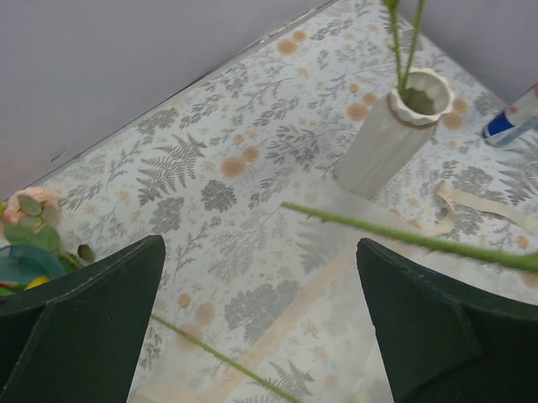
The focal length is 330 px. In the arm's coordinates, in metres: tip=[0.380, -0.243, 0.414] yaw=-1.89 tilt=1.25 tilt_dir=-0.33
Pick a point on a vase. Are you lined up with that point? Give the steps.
Vase: at (395, 130)
Going straight down, the gripper lands at: (251, 306)
Gap right in the image ≈ 0.163 m
Gap up in the image ≈ 0.185 m
Image right, in the arm's axes = (cos(yaw), sin(yaw)) = (cos(-1.89), sin(-1.89)) = (-0.314, -0.949)
Image up, in the arm's axes = (-sin(yaw), cos(yaw)) = (0.949, -0.314)
Move = gap right · image right + gap up · image up = 0.163 · (-0.314, -0.949) + 0.185 · (0.949, -0.314) = (0.124, -0.213) m
Goal = tip + move = (0.380, -0.243) + (0.124, -0.213) = (0.504, -0.456) m
Length of the move = √(0.124² + (-0.213)²) = 0.246 m
Lined up (within 0.02 m)? 0.246 ≥ 0.02, so no
